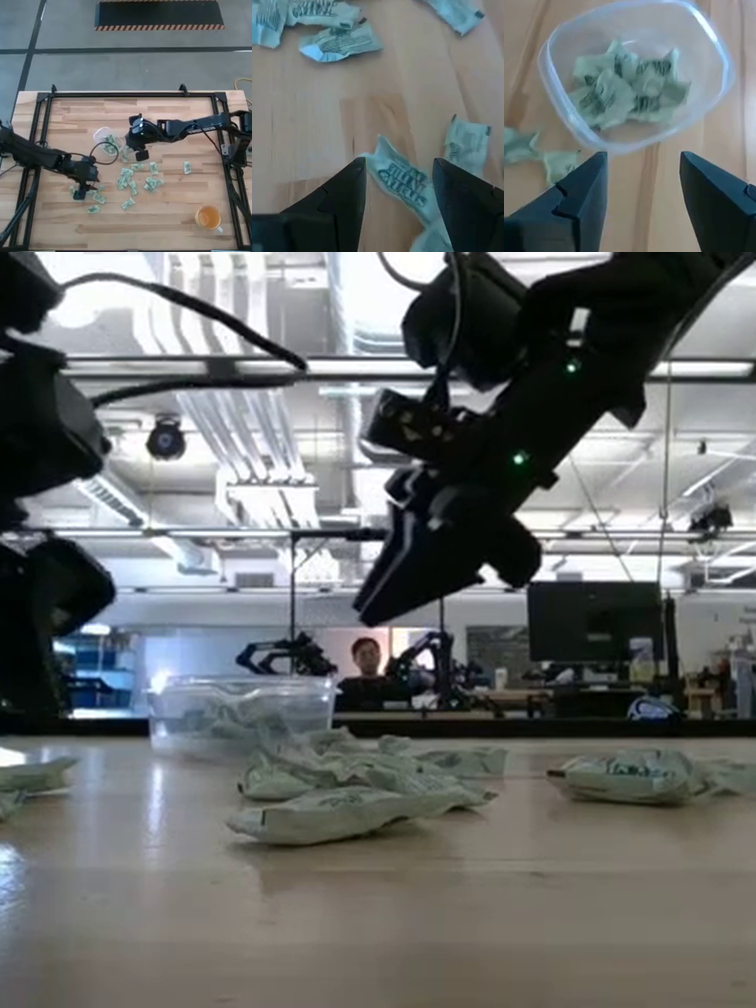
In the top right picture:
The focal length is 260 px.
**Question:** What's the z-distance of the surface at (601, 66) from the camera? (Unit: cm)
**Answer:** 19.4 centimetres.

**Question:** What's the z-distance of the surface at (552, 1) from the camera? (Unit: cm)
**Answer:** 21.7 centimetres.

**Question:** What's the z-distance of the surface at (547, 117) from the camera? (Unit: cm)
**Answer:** 18.9 centimetres.

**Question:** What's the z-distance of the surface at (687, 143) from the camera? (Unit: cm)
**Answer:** 23.3 centimetres.

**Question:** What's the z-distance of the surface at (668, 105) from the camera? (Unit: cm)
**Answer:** 21.0 centimetres.

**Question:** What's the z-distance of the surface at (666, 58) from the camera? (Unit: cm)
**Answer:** 20.4 centimetres.

